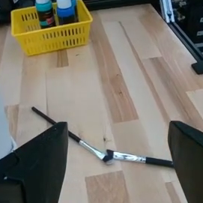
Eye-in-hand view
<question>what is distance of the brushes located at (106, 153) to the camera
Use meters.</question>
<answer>Around 0.318m</answer>
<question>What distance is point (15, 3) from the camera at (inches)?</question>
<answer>Around 22.5in</answer>
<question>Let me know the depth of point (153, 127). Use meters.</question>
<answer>Around 0.345m</answer>
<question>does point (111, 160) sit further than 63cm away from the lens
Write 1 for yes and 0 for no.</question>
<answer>0</answer>
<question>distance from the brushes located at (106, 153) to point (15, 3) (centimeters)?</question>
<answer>Around 45.0cm</answer>
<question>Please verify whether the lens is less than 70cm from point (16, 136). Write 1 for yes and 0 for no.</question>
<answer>1</answer>
